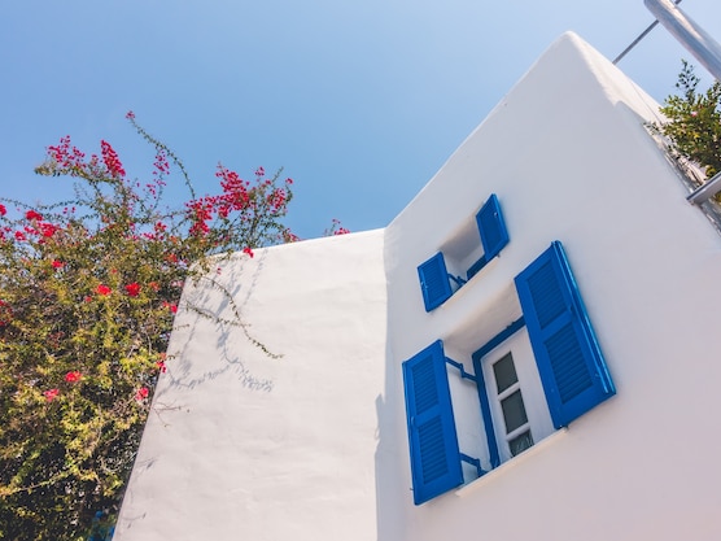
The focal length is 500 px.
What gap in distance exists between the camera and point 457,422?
4314 millimetres

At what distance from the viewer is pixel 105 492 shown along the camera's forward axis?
510 centimetres

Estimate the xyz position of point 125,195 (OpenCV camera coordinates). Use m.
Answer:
(-3.22, -1.03, 7.01)

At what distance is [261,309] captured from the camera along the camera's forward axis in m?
6.43

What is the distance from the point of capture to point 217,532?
15.1ft

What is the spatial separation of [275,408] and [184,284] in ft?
8.17

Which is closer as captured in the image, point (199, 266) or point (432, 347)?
point (432, 347)

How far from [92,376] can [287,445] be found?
207 cm

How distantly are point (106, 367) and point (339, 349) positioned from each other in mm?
2399

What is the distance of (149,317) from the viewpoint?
20.3 ft

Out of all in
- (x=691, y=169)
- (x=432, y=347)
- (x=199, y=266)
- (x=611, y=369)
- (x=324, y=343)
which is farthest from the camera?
(x=199, y=266)

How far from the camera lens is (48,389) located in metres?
5.09

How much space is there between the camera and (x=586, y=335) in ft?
11.5

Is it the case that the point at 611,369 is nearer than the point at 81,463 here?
Yes

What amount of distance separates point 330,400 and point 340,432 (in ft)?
1.31

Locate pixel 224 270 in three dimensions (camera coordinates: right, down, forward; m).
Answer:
(-1.87, 0.00, 7.02)

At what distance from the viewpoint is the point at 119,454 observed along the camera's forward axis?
5638 mm

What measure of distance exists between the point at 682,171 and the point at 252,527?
4655 mm

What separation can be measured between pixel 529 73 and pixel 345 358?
12.4 ft

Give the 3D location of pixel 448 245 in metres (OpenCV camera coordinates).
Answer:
(1.03, -0.29, 5.87)

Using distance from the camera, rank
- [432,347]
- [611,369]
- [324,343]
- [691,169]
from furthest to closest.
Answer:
1. [324,343]
2. [432,347]
3. [691,169]
4. [611,369]

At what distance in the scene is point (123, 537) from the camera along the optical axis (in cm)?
477
